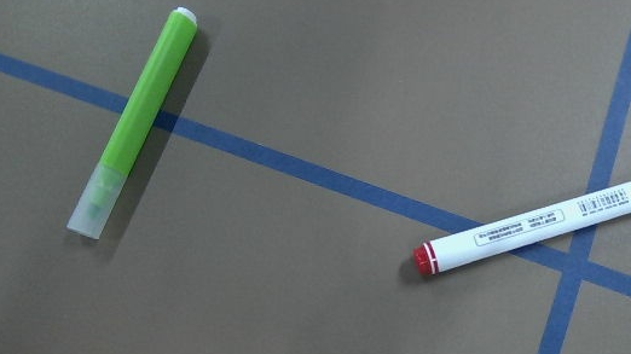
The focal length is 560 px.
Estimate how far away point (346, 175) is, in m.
0.29
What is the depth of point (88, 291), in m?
0.28
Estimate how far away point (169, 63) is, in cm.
29.8
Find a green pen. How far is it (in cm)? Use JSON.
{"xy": [126, 143], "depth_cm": 28.6}
